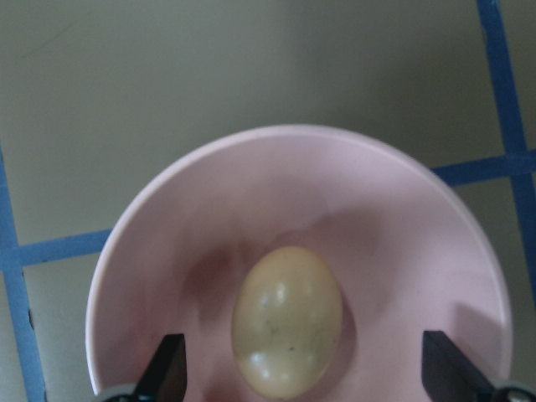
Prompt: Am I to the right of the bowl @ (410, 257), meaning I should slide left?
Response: nope

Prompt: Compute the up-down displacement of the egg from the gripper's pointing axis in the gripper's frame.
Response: up by 0.017 meters

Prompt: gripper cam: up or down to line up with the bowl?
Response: up

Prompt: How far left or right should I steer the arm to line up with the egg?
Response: left by 0.006 meters

